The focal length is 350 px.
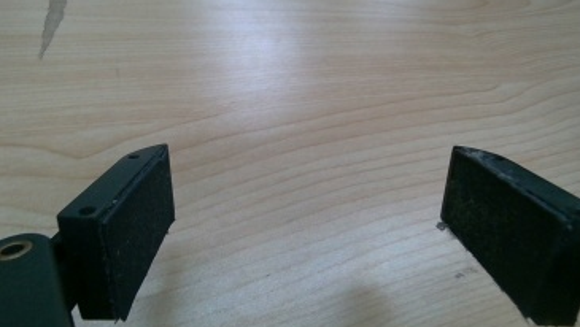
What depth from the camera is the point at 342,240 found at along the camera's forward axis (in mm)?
126

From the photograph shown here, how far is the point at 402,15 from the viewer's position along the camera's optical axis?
0.781ft

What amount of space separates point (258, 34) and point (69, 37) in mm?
100

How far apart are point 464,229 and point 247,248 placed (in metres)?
0.067

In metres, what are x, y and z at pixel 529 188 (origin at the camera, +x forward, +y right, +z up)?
(0.073, 0.049, -0.005)

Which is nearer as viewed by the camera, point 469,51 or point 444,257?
point 444,257

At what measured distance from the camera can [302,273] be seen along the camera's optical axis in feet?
0.381

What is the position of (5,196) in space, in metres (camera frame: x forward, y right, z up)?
(0.115, -0.099, -0.011)

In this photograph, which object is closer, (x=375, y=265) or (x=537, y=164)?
(x=375, y=265)

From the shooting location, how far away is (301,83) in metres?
0.176

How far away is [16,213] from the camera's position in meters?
0.112

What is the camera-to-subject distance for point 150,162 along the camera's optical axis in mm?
82

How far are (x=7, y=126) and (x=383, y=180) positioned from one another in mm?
155

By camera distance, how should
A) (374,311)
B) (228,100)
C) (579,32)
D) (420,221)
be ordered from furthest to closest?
(579,32), (228,100), (420,221), (374,311)

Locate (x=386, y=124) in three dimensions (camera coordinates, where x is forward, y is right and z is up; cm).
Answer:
(16.8, 4.6, 1.9)

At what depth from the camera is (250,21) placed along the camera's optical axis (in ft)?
0.671

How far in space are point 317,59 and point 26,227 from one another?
0.153m

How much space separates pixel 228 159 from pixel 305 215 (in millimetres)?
39

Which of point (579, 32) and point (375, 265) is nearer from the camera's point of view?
point (375, 265)

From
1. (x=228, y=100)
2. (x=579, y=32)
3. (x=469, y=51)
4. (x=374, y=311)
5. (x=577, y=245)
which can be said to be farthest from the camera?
(x=579, y=32)

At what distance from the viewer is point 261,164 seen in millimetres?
141

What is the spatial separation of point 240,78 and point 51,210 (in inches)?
3.93

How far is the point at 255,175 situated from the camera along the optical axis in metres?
0.137
